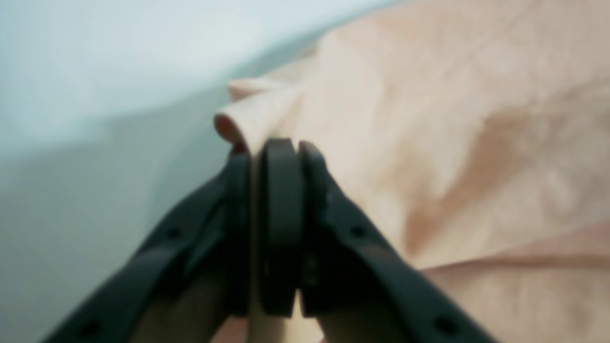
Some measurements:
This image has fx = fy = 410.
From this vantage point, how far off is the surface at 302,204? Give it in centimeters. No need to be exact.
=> It's about 10 centimeters away.
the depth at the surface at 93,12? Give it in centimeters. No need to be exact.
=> Estimated at 20 centimeters.
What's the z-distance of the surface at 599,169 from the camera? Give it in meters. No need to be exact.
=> Somewhere near 0.18 meters.
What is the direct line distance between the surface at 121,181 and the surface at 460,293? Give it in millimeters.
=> The distance is about 160 millimeters.
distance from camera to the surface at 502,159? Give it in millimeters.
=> The camera is 179 millimeters from the surface at 502,159.
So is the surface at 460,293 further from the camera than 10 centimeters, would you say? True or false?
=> true
